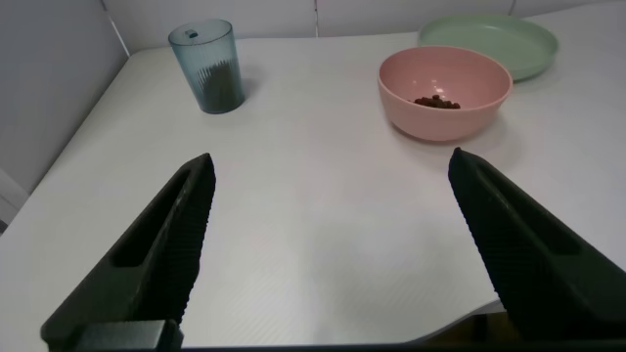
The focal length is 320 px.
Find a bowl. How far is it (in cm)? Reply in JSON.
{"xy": [445, 90], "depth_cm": 43.0}
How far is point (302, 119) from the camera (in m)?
0.447
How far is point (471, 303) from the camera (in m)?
0.256
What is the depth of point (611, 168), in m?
0.346
